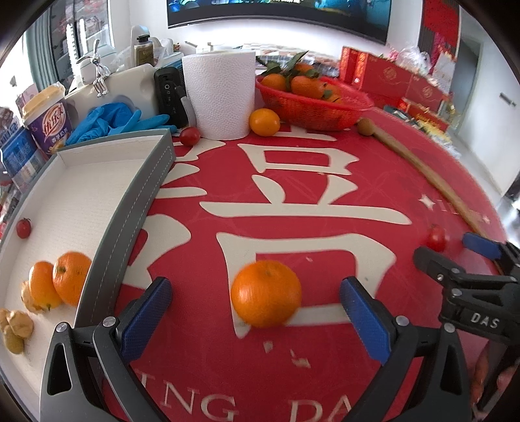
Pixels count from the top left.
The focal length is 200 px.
> Estimate the round orange tangerine's real width, not how big it looks in the image.
Roughly 34 millimeters
